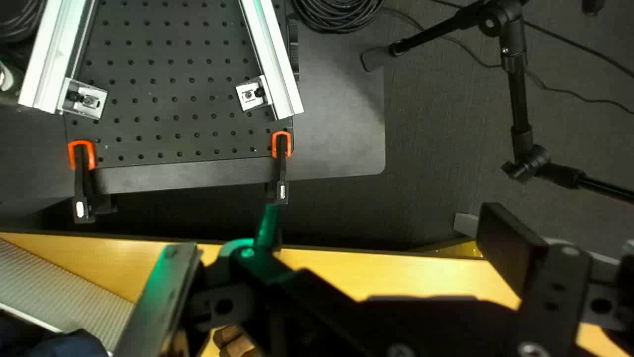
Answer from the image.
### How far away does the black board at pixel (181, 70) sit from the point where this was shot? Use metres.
0.502 metres or so.

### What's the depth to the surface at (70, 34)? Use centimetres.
45.0 centimetres from the camera.

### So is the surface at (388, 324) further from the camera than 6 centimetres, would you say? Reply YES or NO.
YES.

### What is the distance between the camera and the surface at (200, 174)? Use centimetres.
Around 53.1 centimetres.

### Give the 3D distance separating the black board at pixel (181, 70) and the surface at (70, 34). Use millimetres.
~132 millimetres

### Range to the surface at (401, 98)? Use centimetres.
About 143.8 centimetres.

